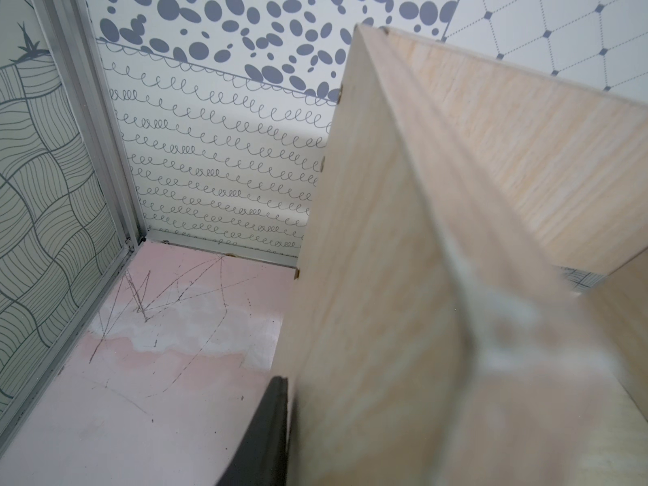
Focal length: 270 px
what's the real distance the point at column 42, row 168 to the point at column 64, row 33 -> 139 mm
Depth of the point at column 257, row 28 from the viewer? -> 290 mm
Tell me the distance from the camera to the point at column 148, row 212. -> 461 mm
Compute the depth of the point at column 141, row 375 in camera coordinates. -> 321 mm
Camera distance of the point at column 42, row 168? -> 295 mm
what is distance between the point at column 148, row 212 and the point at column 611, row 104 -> 547 mm
